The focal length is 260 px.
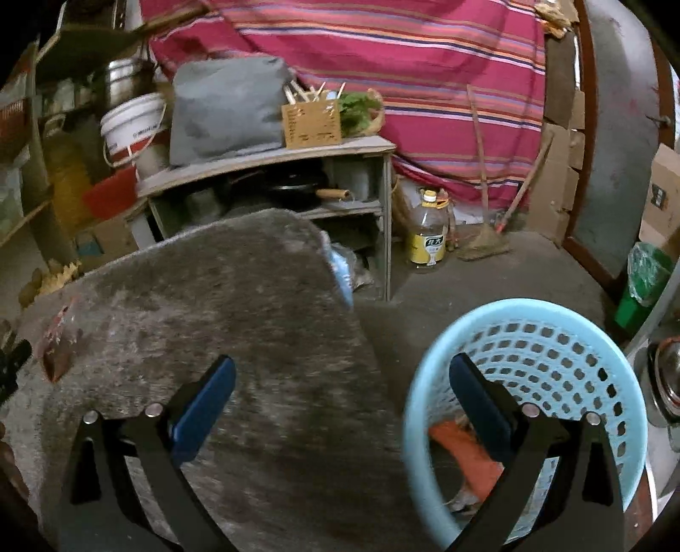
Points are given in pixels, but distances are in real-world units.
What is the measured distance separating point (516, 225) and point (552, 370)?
137.1 cm

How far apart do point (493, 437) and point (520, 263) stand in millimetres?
1309

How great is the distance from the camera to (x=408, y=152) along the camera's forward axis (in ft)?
3.363

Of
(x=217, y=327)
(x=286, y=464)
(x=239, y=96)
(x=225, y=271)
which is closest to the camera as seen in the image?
(x=286, y=464)

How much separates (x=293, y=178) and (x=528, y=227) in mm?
1399

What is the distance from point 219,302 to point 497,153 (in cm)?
134.7

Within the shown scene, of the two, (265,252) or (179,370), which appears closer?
(179,370)

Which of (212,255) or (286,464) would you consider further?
(212,255)

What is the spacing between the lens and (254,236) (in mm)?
357

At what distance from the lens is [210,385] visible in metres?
0.082

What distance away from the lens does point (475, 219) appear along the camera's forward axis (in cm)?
122.2

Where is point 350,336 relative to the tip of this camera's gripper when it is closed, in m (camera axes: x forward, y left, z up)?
(0.094, -0.007, -0.014)

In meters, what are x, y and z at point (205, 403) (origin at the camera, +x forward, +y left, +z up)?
(0.076, 0.048, -0.044)

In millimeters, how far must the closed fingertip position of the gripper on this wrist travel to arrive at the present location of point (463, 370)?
61

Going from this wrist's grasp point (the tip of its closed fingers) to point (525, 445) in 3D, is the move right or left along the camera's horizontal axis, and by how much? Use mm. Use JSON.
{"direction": "right", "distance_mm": 50}

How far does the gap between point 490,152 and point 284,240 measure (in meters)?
1.188

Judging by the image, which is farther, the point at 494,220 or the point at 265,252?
the point at 494,220

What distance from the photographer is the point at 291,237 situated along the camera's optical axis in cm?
35.3

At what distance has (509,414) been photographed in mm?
62

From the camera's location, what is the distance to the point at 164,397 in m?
0.170

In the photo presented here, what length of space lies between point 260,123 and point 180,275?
1.780 feet

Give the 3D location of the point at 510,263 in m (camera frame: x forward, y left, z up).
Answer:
(1.073, -0.819, 0.075)

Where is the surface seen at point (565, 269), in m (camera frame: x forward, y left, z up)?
(1.002, -1.187, 0.049)

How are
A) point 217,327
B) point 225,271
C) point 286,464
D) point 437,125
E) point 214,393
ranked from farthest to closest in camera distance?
point 437,125 → point 225,271 → point 217,327 → point 286,464 → point 214,393

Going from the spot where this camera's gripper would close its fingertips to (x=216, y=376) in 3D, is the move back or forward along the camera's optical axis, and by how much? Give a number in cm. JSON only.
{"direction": "back", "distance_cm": 4.1}

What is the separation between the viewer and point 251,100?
580 millimetres

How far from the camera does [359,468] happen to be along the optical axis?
126mm
